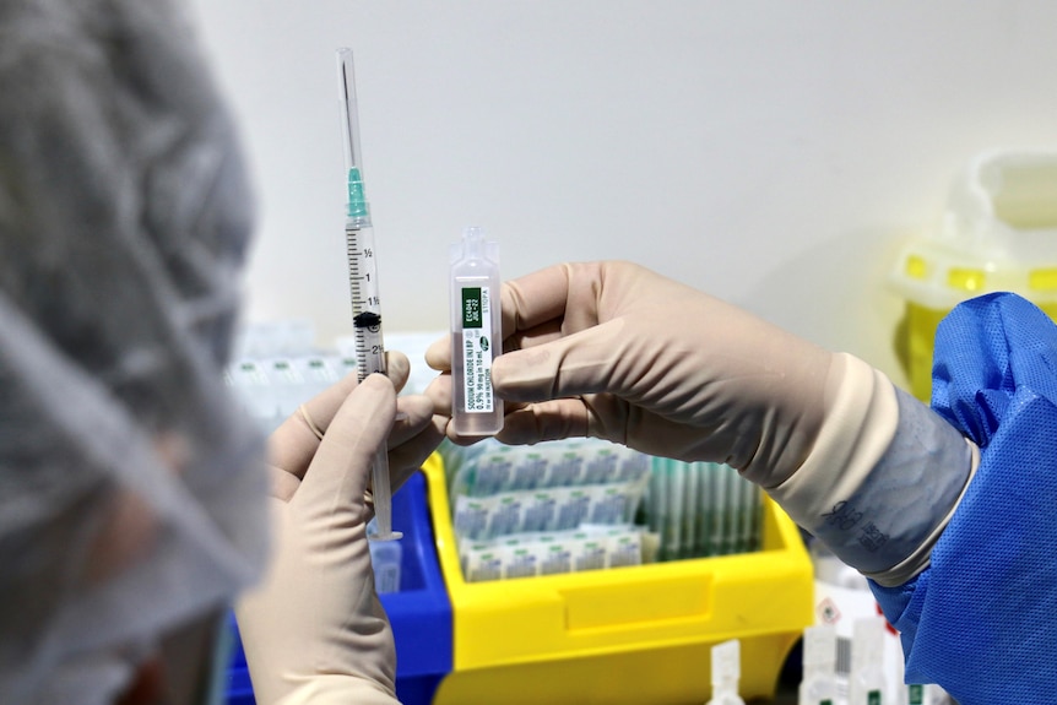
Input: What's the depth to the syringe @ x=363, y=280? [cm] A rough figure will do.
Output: about 49 cm
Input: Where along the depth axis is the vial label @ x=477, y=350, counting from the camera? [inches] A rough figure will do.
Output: about 19 in
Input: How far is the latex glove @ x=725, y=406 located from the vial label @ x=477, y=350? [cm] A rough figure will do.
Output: about 8 cm
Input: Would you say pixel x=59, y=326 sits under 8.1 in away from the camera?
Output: no
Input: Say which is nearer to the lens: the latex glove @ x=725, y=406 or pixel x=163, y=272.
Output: pixel x=163, y=272
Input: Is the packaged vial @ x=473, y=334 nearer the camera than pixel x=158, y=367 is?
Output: no
